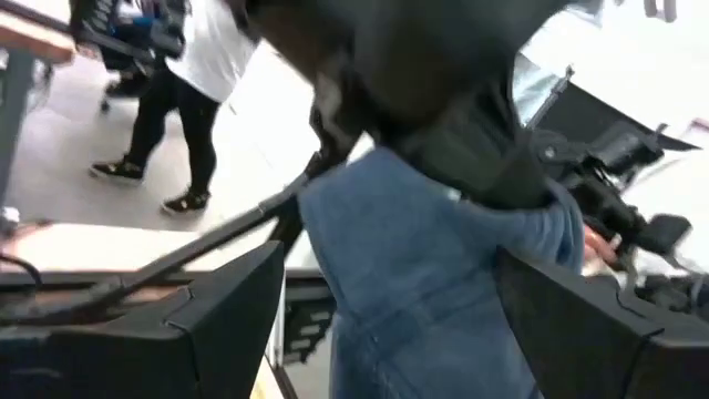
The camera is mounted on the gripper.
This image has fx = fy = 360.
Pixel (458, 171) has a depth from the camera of 0.4 feet.
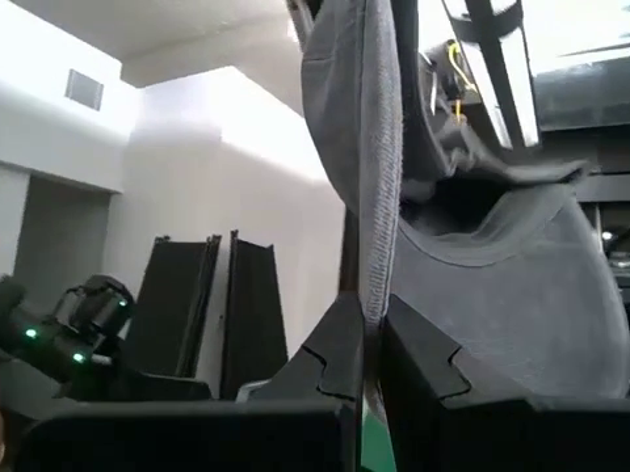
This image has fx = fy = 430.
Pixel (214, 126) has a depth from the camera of 11.0 feet.
